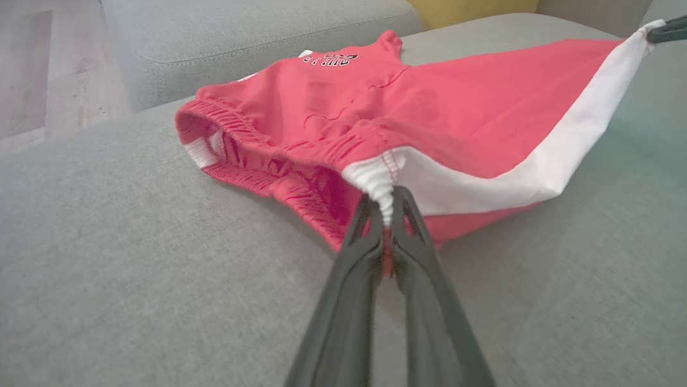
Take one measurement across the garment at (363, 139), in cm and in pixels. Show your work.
Actual span ≈ 28.1 cm
Edges: (185, 149), (605, 127)
Span in pixels = sqrt((605 - 185)^2 + (149 - 127)^2) = 421 px
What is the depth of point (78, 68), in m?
1.074
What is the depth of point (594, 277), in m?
0.178
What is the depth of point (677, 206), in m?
0.226
